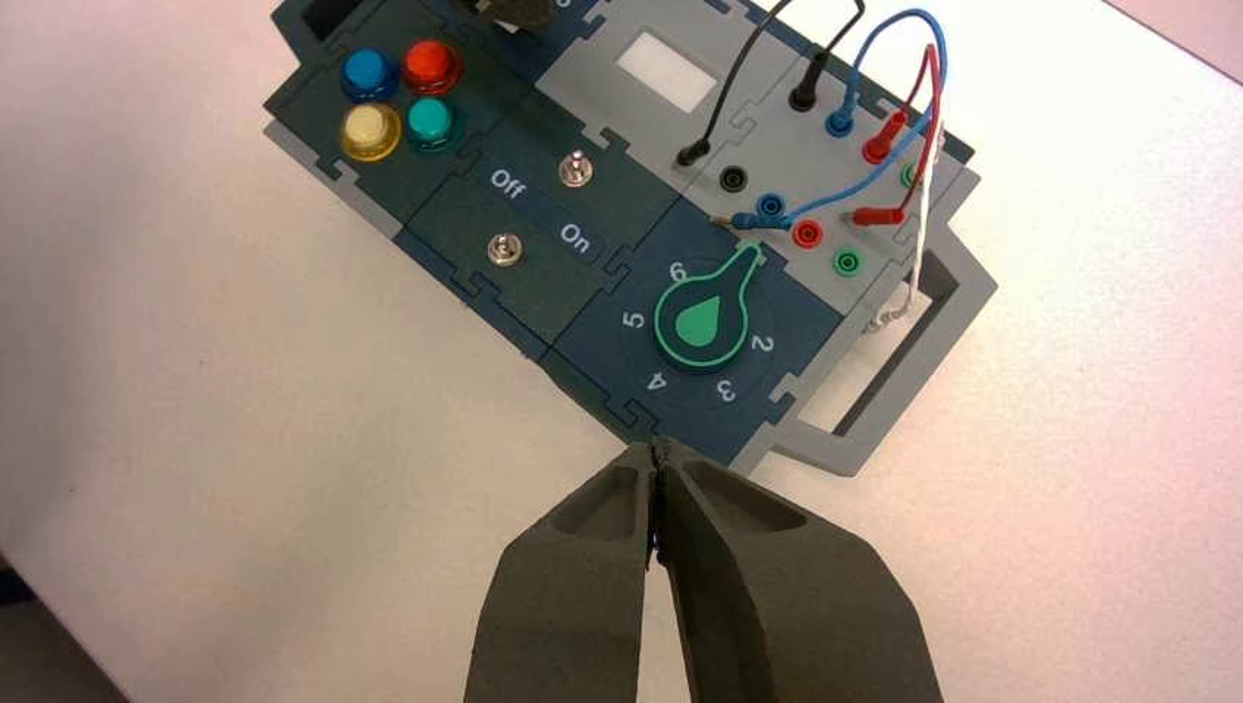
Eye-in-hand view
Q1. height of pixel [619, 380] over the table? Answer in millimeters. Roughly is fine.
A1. about 84 millimetres

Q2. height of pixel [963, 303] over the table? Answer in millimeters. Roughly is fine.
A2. about 84 millimetres

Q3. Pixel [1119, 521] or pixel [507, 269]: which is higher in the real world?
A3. pixel [507, 269]

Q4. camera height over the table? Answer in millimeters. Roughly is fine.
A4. about 375 millimetres

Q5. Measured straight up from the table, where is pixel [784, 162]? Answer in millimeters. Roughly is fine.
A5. about 84 millimetres

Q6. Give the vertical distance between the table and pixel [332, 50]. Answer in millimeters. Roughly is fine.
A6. about 83 millimetres

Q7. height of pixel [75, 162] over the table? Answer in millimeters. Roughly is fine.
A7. about 0 millimetres

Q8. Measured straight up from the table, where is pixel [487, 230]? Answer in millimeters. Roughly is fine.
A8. about 83 millimetres

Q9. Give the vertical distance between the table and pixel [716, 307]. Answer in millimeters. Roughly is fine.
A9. about 105 millimetres

